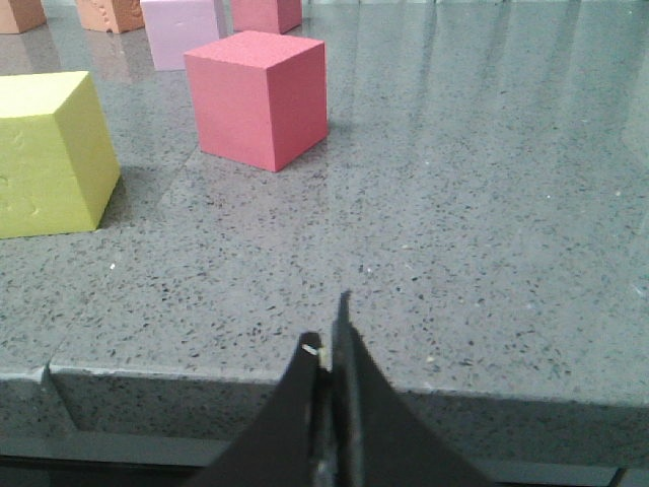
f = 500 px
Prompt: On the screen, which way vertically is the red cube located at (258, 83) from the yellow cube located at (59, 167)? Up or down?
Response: Up

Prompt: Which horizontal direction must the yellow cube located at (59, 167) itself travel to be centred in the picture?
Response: Right

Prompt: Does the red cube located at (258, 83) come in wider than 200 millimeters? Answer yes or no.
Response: No

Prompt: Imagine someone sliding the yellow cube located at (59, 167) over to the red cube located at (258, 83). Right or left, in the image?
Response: Right

